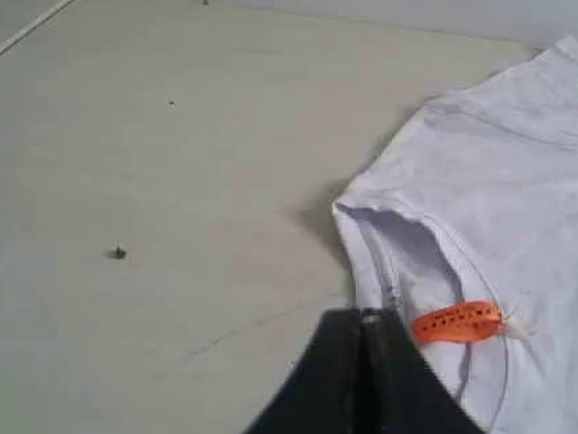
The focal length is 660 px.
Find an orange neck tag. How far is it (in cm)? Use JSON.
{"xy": [457, 321], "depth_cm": 33.5}
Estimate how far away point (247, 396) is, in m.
0.309
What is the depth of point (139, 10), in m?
0.652
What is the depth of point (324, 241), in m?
0.399
